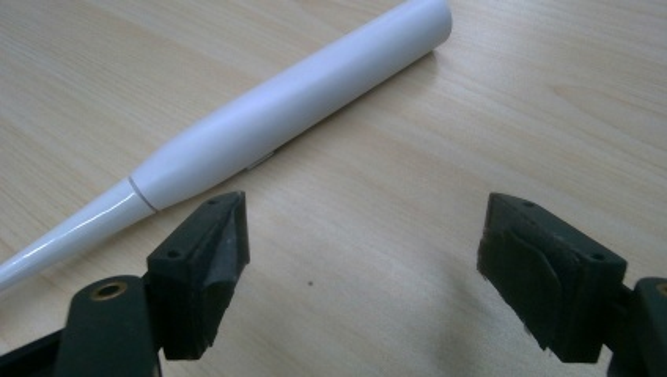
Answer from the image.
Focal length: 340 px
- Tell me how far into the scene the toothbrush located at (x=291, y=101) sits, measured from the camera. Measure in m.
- Looks like 0.139 m.
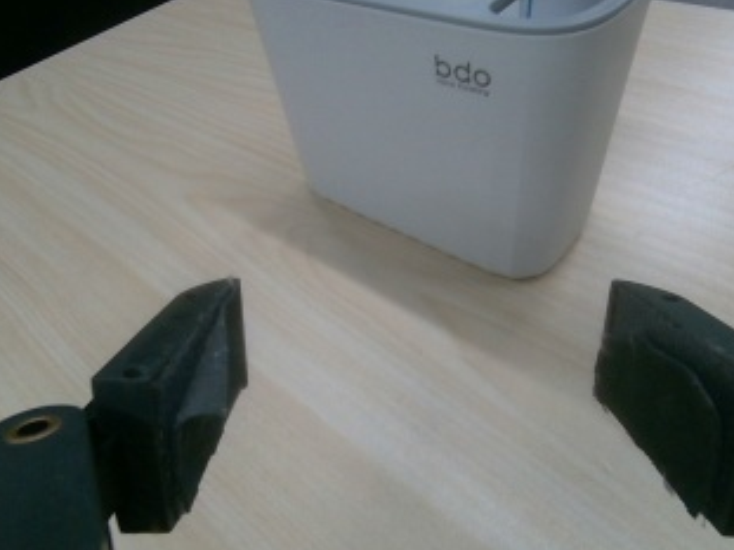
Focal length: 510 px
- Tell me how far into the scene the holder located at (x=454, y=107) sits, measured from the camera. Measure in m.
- Looks like 0.173 m.
